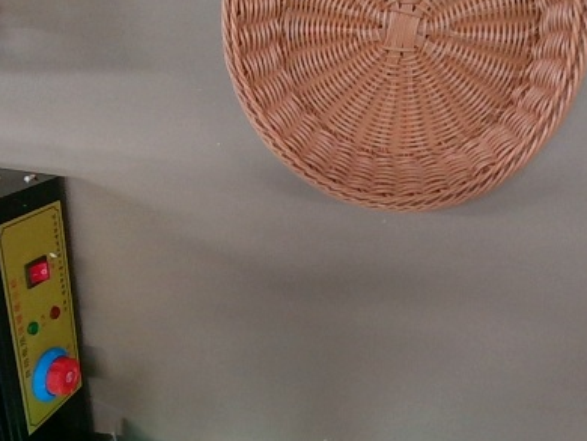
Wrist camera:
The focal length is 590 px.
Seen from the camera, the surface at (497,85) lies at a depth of 497 mm.
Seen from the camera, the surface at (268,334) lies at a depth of 644 mm.
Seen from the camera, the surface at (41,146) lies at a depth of 646 mm.
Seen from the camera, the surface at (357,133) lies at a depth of 542 mm.
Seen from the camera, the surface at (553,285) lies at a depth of 543 mm.
